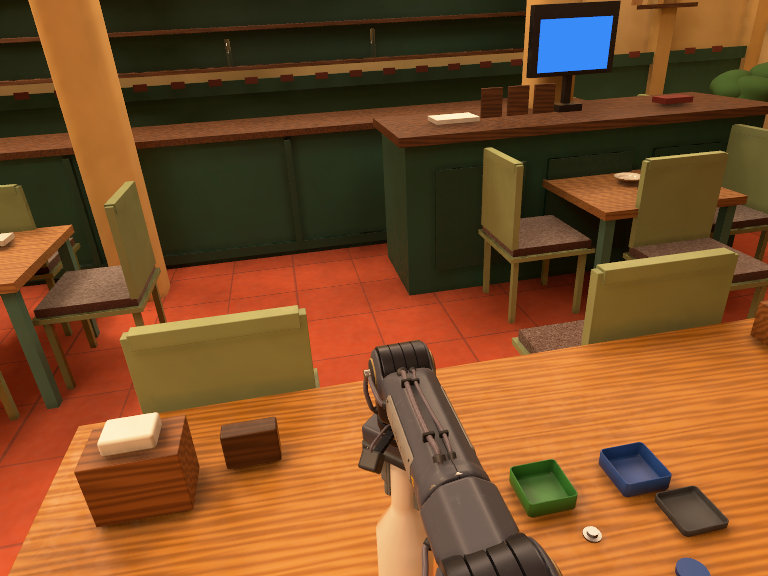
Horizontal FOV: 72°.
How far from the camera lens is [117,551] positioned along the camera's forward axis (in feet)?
3.58

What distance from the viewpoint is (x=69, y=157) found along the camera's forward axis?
391.6 cm

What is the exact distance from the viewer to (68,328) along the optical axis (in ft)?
11.38

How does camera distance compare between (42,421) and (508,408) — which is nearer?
(508,408)

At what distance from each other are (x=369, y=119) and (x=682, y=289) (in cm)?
312.3

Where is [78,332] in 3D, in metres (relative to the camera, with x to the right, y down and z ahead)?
(-2.025, 0.295, 3.530)

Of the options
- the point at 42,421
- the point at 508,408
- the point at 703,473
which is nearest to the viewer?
the point at 703,473

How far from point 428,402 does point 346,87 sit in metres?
5.11

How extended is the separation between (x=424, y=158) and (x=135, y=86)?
10.021 feet

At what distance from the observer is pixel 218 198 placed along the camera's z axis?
4.25 m

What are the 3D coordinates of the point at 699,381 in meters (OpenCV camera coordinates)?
(0.887, 0.263, 1.496)

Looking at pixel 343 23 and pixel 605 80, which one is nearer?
pixel 343 23

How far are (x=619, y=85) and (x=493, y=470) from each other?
5703 mm

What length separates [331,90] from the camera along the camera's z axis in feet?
17.05

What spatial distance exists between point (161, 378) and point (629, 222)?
3.47 meters

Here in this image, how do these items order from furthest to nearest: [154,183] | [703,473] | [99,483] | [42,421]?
1. [154,183]
2. [42,421]
3. [703,473]
4. [99,483]

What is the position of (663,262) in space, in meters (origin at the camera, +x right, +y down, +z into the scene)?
(0.878, -0.080, 1.673)

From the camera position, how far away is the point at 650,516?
1.10 m

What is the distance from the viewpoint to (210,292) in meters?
3.98

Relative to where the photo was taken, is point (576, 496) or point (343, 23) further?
point (343, 23)

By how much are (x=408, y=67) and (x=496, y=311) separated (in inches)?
119.23

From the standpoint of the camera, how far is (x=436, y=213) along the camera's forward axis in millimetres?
3515

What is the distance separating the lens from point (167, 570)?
1046 millimetres
